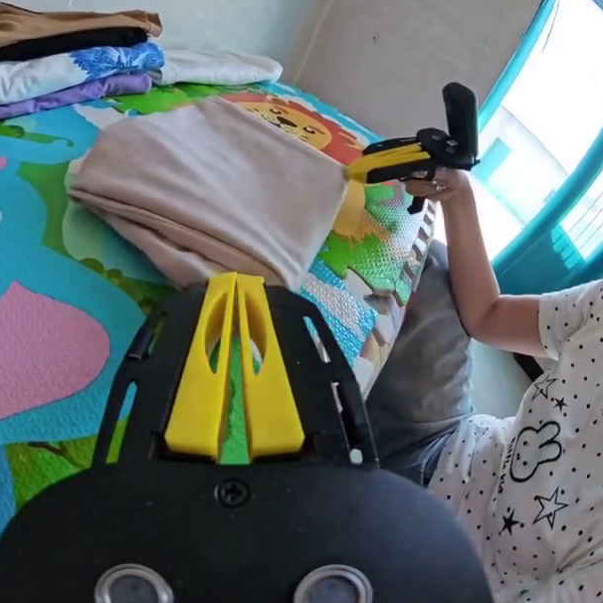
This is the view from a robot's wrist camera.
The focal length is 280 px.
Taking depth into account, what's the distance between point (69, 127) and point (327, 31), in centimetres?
186.7
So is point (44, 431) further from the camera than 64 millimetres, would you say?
yes
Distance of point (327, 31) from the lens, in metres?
1.279
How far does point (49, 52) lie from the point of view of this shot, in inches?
7.7
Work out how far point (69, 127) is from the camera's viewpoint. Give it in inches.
10.4
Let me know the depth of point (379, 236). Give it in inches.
16.6
